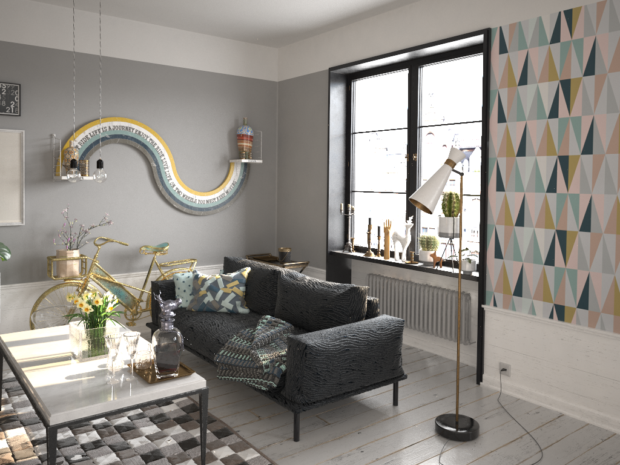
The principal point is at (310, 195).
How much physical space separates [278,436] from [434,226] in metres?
41.4

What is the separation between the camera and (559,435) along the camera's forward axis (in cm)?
319

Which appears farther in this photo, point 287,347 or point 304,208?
point 304,208

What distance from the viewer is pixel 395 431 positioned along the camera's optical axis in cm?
321

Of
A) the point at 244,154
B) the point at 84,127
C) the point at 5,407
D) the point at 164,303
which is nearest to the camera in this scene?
the point at 164,303

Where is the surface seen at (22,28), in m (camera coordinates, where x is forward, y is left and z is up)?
(4.52, 2.42, 1.42)

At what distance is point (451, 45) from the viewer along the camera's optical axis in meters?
4.26

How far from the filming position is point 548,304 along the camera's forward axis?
3584 millimetres

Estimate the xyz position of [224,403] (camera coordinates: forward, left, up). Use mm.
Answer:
(3579, 572, -1387)

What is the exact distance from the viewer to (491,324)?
155 inches

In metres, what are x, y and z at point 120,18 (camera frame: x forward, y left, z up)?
(5.01, 1.77, 1.66)

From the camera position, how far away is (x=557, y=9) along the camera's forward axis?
11.5ft

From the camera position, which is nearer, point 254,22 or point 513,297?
point 513,297

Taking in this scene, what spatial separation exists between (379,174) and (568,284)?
147ft

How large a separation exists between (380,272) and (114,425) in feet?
9.24

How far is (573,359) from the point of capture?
345 cm

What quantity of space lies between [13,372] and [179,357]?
0.96 m

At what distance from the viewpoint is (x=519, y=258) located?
3751 millimetres

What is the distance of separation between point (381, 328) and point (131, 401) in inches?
63.5

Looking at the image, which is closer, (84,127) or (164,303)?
(164,303)

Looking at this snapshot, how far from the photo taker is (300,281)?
4.05 metres

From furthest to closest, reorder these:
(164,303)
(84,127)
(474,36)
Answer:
(84,127)
(474,36)
(164,303)

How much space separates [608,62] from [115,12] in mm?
3997
